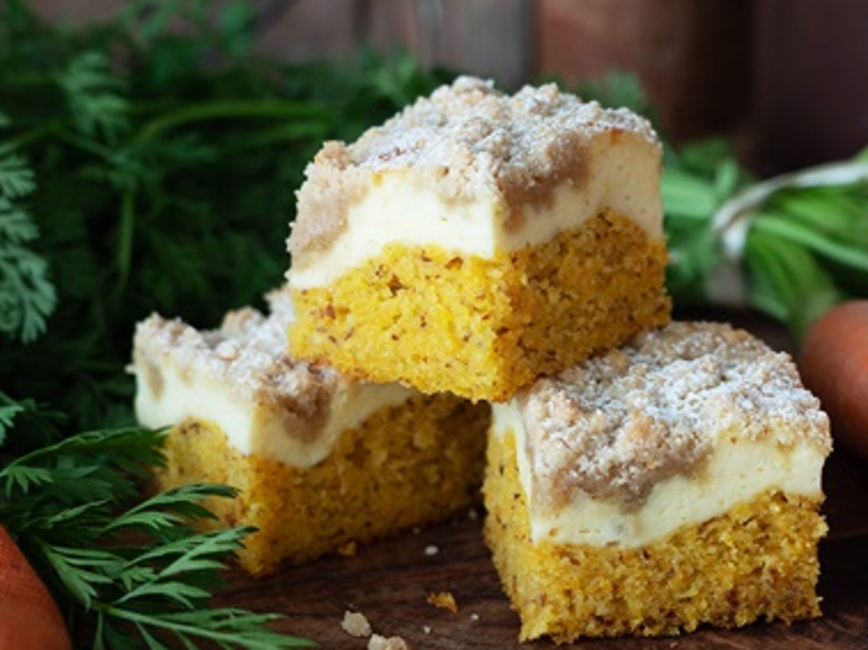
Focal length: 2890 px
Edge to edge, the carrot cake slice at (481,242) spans 5.9 cm.
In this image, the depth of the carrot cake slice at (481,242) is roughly 54.0 cm.
